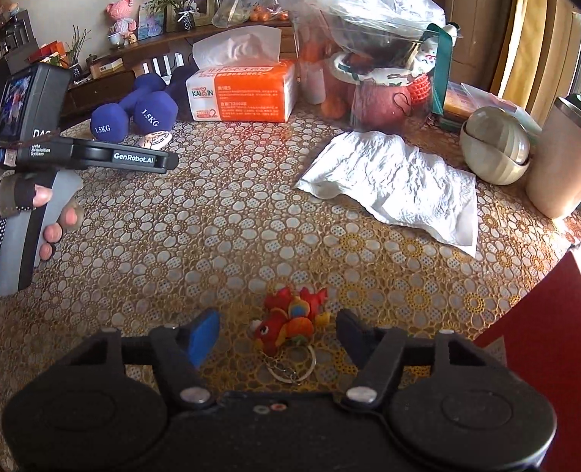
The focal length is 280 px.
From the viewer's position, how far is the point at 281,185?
0.259 metres

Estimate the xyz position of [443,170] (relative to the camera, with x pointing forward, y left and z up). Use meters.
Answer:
(0.271, -0.168, 0.073)

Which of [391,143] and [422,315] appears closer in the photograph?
[422,315]

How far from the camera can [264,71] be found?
0.295 meters

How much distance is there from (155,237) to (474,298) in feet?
0.862

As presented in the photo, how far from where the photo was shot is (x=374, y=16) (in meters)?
0.209

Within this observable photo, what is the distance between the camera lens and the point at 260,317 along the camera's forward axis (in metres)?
0.176

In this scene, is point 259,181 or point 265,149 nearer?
point 259,181

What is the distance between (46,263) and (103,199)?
0.315 feet

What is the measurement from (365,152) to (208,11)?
1668mm

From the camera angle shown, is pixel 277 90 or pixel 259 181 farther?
pixel 277 90

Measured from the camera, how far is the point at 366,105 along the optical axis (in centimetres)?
30.2

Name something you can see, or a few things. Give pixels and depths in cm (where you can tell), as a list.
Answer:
- bowl (496, 143): 22.2 cm
- bagged fruit container (373, 65): 27.3 cm
- mug (561, 156)
- white paper towel (395, 184): 25.6 cm
- plush (155, 140): 27.7 cm
- red-orange keychain toy (291, 321): 15.9 cm

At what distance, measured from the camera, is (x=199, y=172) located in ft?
0.910

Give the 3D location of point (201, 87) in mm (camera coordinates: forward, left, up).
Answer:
(307, 109, 188)

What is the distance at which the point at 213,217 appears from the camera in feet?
0.770

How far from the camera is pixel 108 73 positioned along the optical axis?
126.1 cm

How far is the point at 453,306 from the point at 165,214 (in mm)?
249
